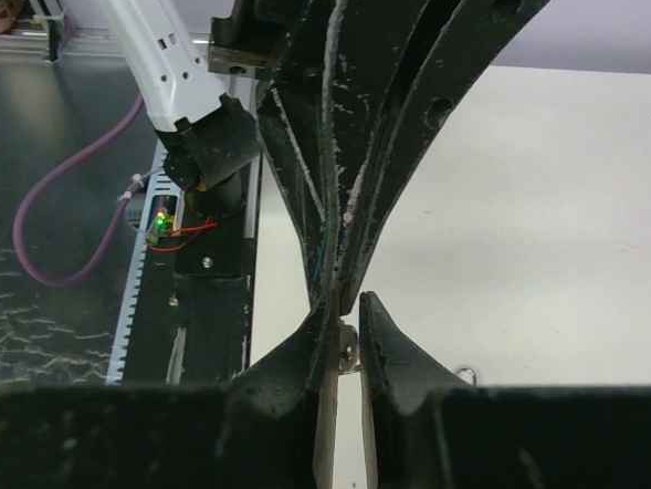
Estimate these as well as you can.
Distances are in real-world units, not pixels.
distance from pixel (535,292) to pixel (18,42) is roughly 0.771 m
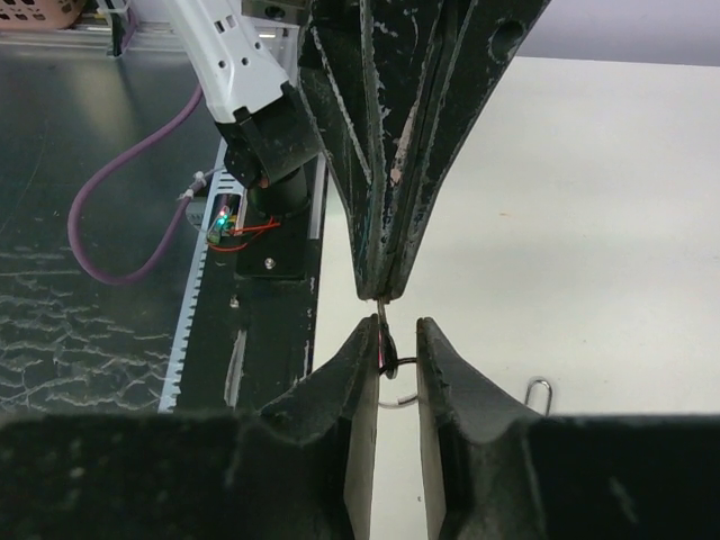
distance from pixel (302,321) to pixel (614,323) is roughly 0.317 m
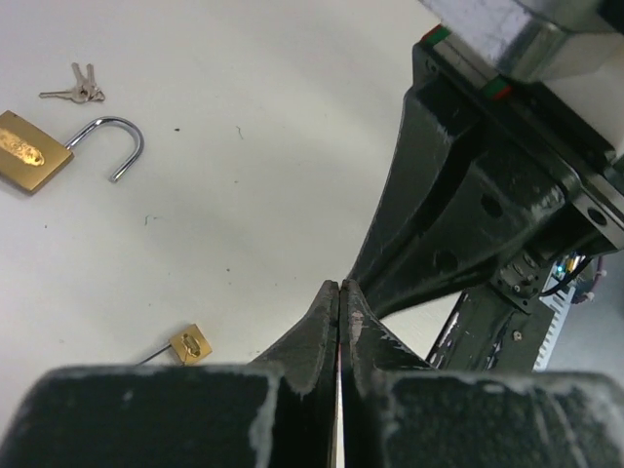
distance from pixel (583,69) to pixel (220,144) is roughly 0.413 m
